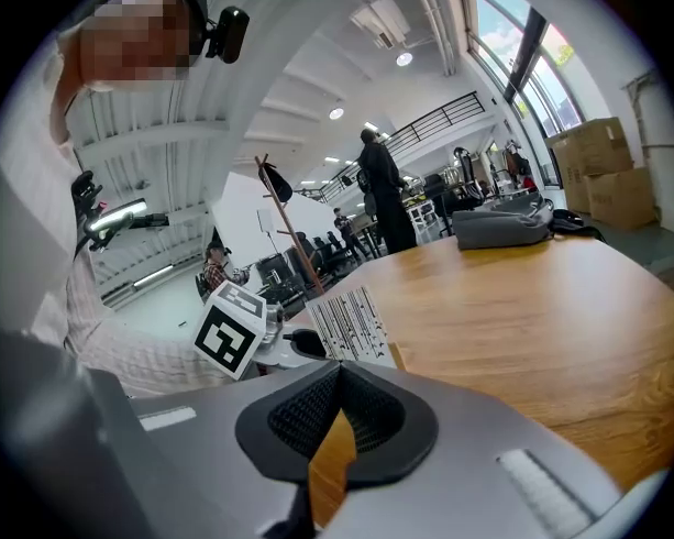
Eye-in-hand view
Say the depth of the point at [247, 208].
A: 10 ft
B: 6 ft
A: 10 ft
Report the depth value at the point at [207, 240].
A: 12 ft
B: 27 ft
A: 12 ft
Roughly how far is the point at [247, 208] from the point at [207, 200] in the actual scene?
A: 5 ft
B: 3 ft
B: 3 ft
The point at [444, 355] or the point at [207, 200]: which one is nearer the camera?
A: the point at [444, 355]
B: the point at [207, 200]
A: the point at [444, 355]
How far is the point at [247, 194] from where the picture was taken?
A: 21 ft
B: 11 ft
B: 11 ft
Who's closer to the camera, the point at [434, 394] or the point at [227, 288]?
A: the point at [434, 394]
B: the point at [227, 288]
A: the point at [434, 394]
